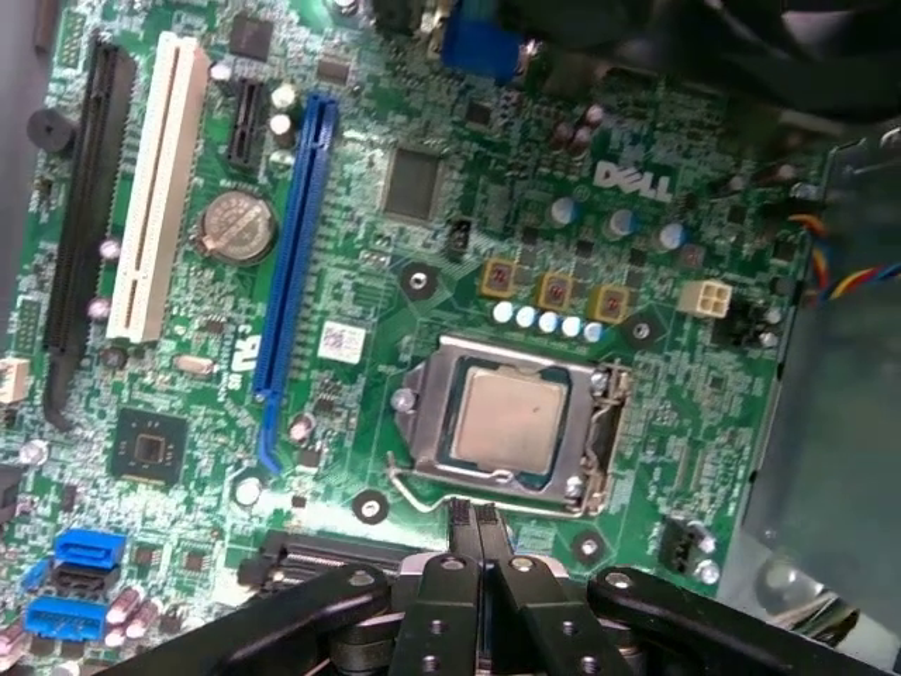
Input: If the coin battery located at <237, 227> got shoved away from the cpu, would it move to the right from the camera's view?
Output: no
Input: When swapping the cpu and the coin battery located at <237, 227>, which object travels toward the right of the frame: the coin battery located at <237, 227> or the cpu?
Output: the coin battery
